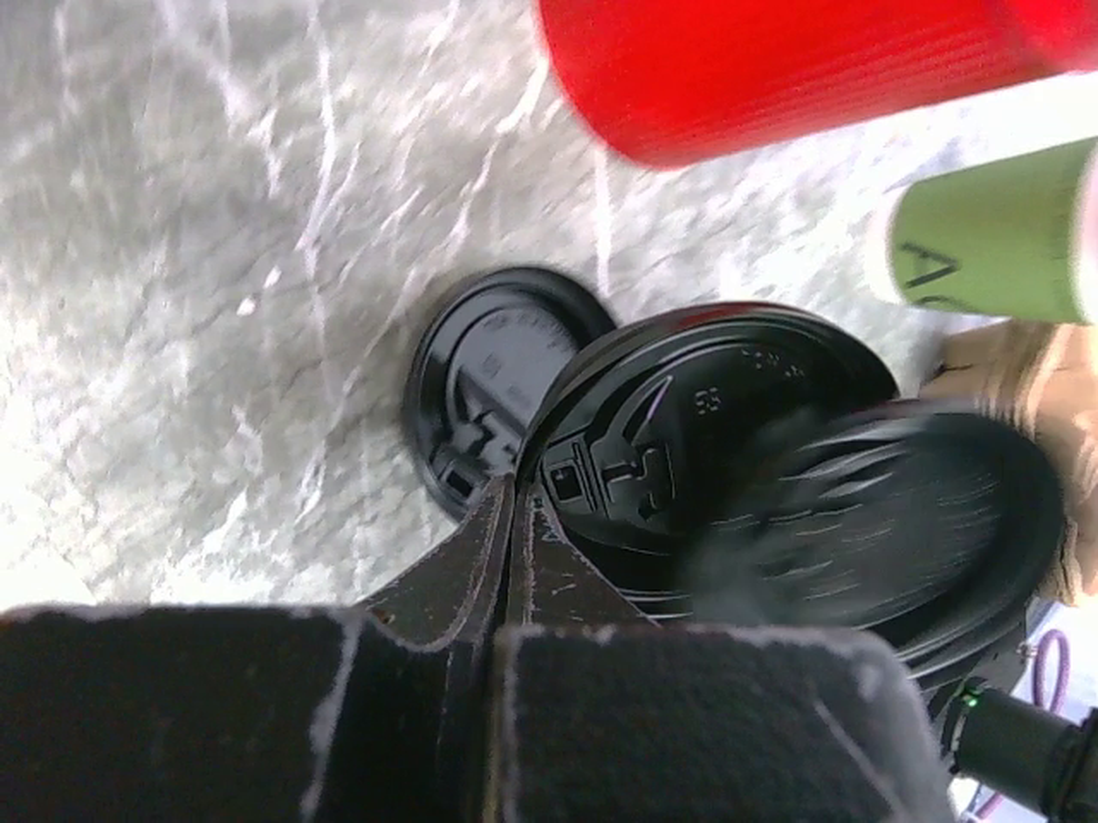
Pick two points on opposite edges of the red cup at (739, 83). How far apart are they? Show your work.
Physical size ≈ 13.1 cm
Edges: (561, 83), (1018, 83)
Size in the image = 1018 - 561 = 457 px
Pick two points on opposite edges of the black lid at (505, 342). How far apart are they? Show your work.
Physical size ≈ 7.8 cm
Edges: (417, 466), (556, 273)
Size in the image = √((556 - 417)² + (466 - 273)²) = 238 px
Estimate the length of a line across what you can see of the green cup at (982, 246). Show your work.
Physical size ≈ 6.7 cm
Edges: (982, 165), (982, 312)
Size in the image = 312 - 165 = 147 px
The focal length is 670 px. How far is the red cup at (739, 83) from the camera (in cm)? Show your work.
Distance from the camera = focal length · physical size / size in the image = 670 · 13.1 / 457 = 19.2 cm
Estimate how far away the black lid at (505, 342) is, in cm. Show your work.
Distance from the camera = focal length · physical size / size in the image = 670 · 7.8 / 238 = 22.0 cm
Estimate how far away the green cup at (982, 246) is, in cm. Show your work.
Distance from the camera = focal length · physical size / size in the image = 670 · 6.7 / 147 = 30.5 cm
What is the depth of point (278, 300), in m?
0.19
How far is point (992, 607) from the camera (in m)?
0.14
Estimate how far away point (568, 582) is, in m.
0.09
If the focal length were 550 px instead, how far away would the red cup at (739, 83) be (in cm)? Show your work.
Distance from the camera = focal length · physical size / size in the image = 550 · 13.1 / 457 = 15.8 cm
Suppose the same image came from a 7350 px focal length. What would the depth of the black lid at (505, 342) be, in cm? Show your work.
Distance from the camera = focal length · physical size / size in the image = 7350 · 7.8 / 238 = 240.9 cm
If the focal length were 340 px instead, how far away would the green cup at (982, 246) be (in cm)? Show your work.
Distance from the camera = focal length · physical size / size in the image = 340 · 6.7 / 147 = 15.5 cm
